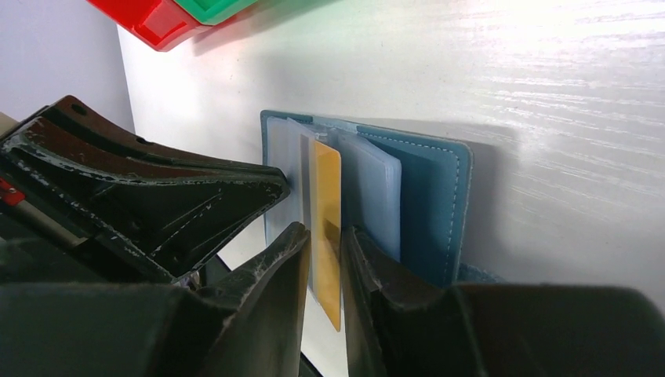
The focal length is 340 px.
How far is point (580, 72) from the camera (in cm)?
8.9
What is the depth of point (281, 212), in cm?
21.3
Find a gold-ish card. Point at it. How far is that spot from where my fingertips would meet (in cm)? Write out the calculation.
Where the fingertips would meet: pixel (324, 228), depth ≈ 14.9 cm
Gold-ish card: pixel (324, 156), depth ≈ 14.8 cm
Ahead = object depth - fingertip depth = 14.8 - 14.9 = -0.1 cm
Right of the fingertips ≈ 0.0 cm
Down from the fingertips ≈ -3.2 cm
Distance = √(ahead² + right² + down²) = √((-0.1)² + 0.0² + (-3.2)²) = 3.2 cm
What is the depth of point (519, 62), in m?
0.100
